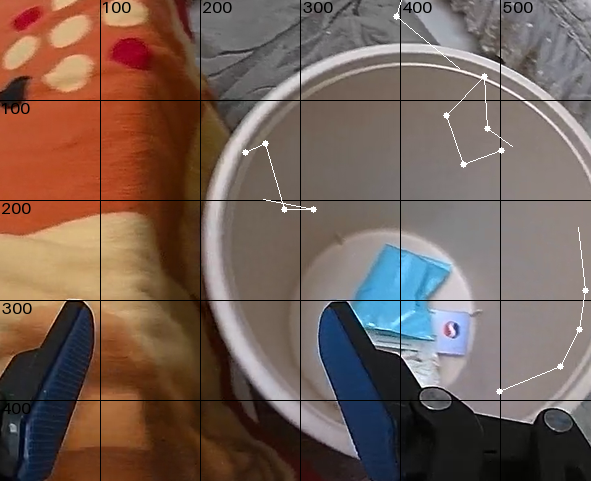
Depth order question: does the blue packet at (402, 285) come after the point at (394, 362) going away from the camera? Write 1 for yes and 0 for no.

1

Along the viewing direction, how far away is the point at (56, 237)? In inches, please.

6.8 inches.

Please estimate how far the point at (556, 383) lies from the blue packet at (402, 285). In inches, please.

8.9 inches.

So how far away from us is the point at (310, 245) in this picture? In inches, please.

18.0 inches.

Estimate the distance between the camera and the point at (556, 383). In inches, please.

8.5 inches.

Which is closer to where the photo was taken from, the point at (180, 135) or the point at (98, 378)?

The point at (98, 378).

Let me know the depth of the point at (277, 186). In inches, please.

12.4 inches.

